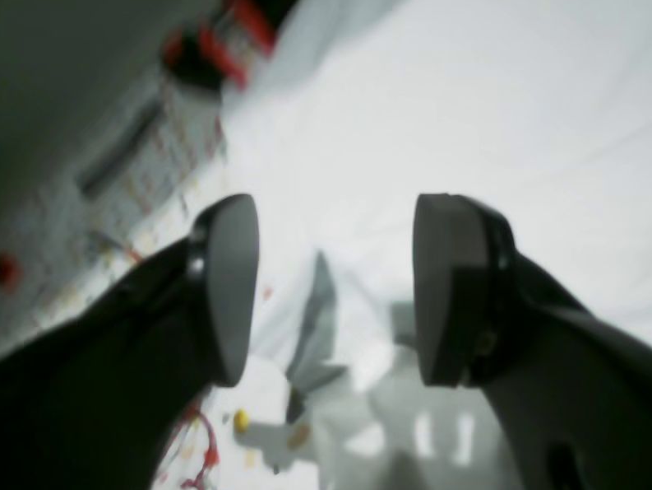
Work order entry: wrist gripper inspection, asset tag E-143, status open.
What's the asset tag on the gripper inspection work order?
The asset tag is E-143.
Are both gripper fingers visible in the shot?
Yes, both are visible.
Check whether the distance from the camera to the spot seen at x=594, y=123 exceeds 10 in.
No
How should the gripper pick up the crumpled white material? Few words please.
Pinch a raised fold gently.
Give the 3D distance separating the spot seen at x=594, y=123 and point x=375, y=375. Give it in inches. Just the number.
5.6
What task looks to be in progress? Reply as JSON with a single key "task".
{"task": "handling crumpled white material, possibly cloth"}
